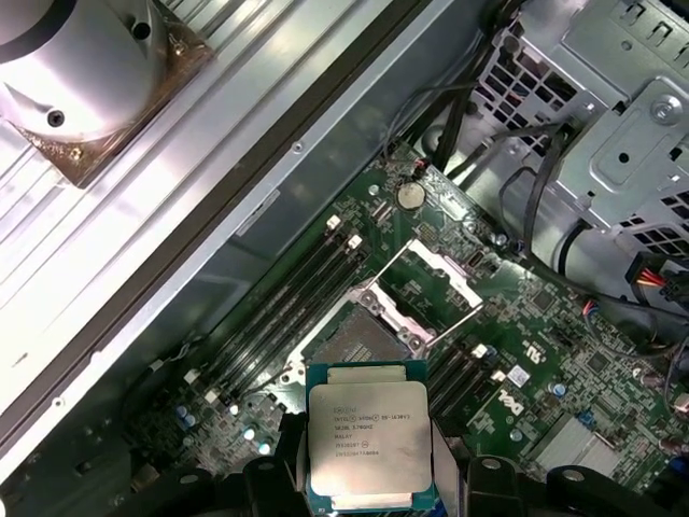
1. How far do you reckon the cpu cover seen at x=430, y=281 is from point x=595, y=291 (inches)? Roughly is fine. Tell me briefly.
Roughly 5 inches.
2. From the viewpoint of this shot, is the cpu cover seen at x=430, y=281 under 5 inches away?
no
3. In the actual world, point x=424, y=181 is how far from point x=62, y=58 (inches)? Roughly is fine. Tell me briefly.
10 inches
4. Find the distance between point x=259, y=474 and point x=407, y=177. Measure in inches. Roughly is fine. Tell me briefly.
10 inches or so.
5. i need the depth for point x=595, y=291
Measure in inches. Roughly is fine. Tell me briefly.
12 inches or so.
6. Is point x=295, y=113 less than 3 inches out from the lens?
no
